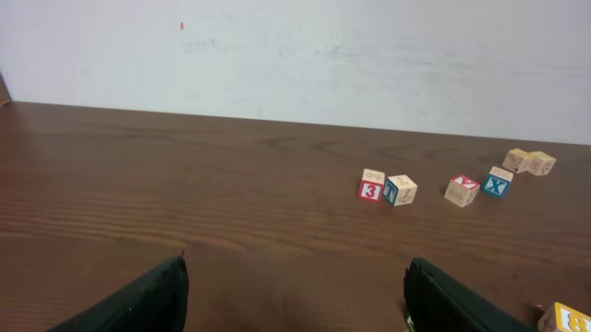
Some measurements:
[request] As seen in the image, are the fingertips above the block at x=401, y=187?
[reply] no
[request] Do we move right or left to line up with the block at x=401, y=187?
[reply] right
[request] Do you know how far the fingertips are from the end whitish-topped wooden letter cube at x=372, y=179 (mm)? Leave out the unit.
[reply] 316
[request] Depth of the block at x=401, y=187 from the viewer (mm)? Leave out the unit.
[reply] 387
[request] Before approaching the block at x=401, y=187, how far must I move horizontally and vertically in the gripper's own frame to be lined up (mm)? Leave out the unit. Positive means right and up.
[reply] (133, -123)
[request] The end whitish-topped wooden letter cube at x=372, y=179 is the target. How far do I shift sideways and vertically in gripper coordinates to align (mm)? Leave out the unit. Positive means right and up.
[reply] (98, -117)
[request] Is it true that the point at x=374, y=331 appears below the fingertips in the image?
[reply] yes
